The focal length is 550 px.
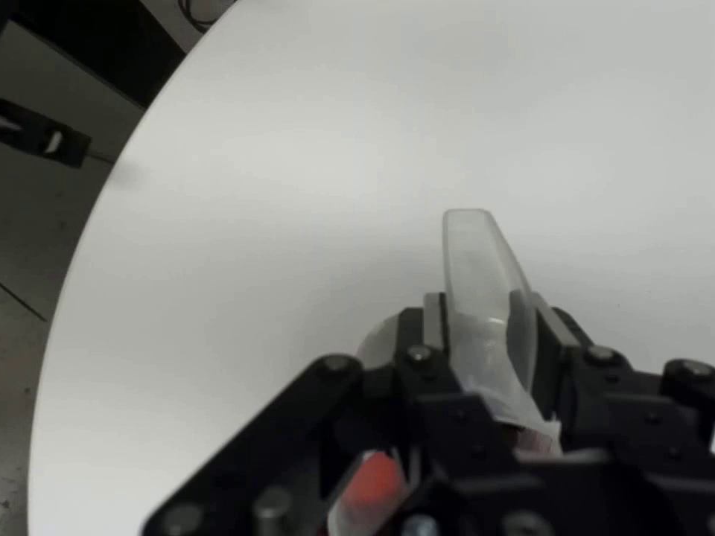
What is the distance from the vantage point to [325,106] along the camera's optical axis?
352mm

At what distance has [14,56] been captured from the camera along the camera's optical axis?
47.84 inches

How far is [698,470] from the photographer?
0.085 metres

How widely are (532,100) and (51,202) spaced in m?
1.155

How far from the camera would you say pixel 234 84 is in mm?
352

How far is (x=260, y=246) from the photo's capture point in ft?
1.166

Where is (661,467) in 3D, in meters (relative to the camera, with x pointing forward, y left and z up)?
(0.086, -0.049, -0.032)

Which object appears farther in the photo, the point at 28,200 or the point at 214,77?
the point at 28,200

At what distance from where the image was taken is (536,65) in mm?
348

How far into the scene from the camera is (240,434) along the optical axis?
0.335ft

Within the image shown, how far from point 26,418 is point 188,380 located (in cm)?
111.0

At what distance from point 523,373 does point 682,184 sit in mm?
271

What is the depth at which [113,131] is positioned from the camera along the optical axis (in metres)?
1.216

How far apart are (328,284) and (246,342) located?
0.065 metres

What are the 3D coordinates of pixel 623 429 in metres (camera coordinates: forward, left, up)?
(0.095, -0.047, -0.029)

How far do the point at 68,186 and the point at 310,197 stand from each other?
104.9 centimetres

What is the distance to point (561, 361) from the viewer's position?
0.435ft

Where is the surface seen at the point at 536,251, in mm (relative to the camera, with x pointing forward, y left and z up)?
(352, -117, 11)

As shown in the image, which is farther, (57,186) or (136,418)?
(57,186)

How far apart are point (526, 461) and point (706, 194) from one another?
1.085 feet

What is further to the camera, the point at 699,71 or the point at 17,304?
the point at 17,304
